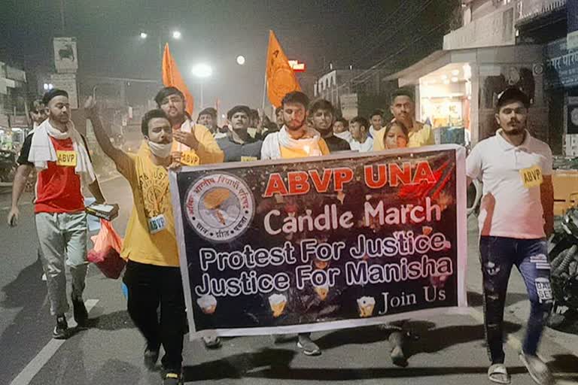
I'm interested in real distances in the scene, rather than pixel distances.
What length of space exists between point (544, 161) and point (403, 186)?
893mm

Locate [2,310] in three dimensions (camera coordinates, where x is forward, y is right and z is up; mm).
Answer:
(6199, -2826, -1170)

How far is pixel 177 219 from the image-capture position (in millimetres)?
4004

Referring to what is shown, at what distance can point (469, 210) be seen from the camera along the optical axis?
15.3ft

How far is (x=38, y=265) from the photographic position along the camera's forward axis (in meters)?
8.45

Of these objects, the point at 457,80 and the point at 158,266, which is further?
the point at 457,80

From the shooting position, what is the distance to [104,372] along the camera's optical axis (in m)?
4.49

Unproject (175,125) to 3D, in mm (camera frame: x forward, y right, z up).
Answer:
(5090, -918, 546)

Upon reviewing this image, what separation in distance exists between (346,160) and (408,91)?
159 cm

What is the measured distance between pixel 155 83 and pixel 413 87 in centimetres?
2968

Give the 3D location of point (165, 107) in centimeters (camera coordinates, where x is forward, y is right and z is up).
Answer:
(498, -98, 68)

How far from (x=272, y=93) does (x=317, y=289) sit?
3.54m

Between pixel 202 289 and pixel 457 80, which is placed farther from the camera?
pixel 457 80

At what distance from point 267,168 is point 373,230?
81 centimetres

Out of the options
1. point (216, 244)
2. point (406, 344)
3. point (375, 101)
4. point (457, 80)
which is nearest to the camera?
point (216, 244)

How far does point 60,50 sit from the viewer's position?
18906mm

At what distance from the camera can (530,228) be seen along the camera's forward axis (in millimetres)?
3963

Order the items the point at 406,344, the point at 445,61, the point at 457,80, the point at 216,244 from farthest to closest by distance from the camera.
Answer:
the point at 457,80 → the point at 445,61 → the point at 406,344 → the point at 216,244

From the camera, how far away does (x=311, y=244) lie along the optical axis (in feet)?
13.4

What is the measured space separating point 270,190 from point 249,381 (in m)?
1.33

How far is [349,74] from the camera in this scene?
49.0 m

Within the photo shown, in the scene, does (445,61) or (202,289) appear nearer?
(202,289)

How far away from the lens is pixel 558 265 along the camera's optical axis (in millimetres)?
5094
